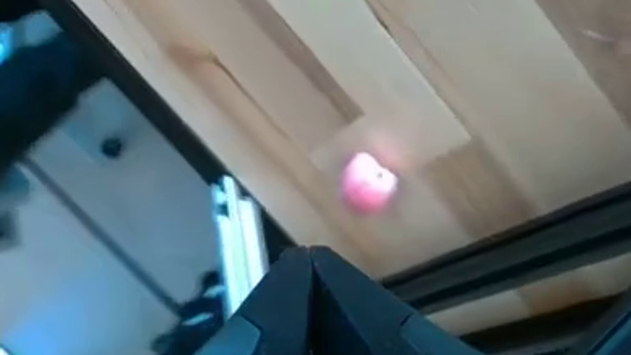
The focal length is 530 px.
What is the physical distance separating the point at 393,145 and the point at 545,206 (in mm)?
77

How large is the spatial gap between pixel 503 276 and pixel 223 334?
0.734 ft

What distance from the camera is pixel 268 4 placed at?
253mm

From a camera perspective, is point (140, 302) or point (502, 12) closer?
point (502, 12)

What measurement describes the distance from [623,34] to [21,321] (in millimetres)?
2618

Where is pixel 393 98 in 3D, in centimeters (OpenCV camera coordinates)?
(3.6, -3.8, 25.7)

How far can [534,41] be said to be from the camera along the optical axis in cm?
22.3

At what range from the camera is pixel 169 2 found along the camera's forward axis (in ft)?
0.888

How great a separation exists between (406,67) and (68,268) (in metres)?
1.927

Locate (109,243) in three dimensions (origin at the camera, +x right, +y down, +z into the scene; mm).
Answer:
(-685, 221, 1700)

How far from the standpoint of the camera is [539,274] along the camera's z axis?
0.844 feet

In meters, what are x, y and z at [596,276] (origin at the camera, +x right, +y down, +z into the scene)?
(0.131, 0.047, 0.262)

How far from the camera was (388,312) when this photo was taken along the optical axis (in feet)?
0.255

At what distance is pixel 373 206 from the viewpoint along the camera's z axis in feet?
0.948

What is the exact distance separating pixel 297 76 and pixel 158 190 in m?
1.282

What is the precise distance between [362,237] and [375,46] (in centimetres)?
11.6

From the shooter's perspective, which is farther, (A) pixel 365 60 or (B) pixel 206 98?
(B) pixel 206 98

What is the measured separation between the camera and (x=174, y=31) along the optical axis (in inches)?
11.03

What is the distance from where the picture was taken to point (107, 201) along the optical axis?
1.588 m

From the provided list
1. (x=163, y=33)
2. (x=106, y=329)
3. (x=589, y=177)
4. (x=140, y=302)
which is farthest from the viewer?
(x=106, y=329)

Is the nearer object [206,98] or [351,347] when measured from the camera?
[351,347]

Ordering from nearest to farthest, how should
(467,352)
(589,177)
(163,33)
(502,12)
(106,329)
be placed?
(467,352) → (502,12) → (589,177) → (163,33) → (106,329)

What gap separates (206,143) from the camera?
31.5 cm
